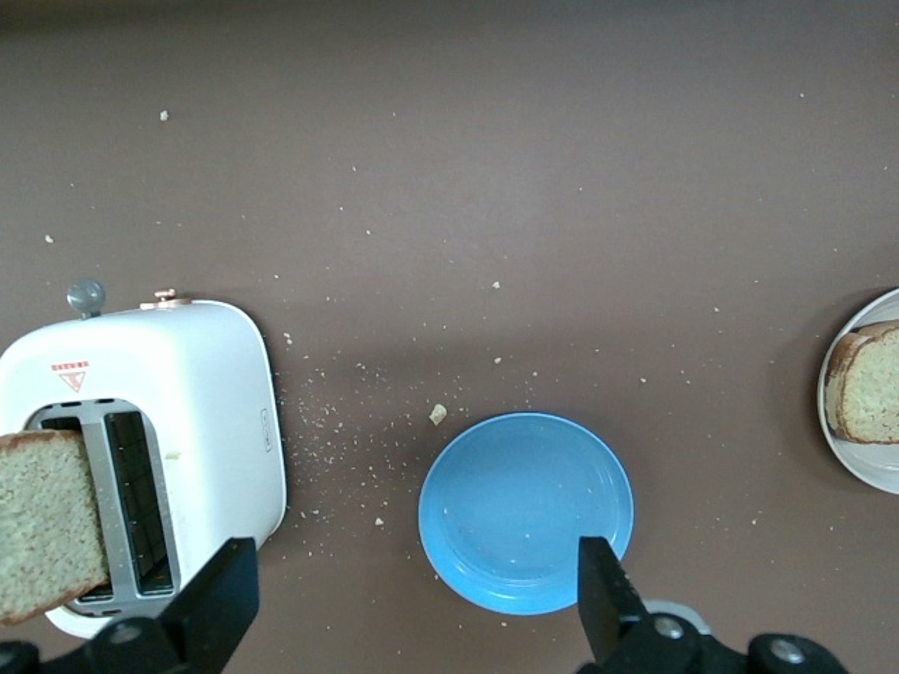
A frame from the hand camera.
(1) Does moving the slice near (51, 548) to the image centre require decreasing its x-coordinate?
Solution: no
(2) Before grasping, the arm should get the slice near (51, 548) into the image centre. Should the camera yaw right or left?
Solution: left
